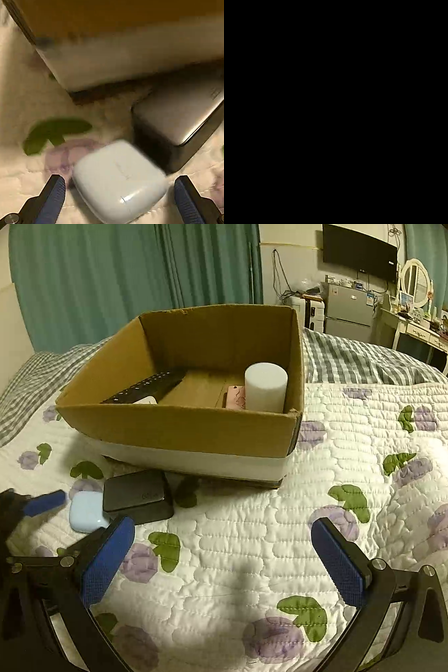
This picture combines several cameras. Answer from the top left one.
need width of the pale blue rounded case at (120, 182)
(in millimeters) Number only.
42
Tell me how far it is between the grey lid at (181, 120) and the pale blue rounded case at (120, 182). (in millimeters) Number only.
47
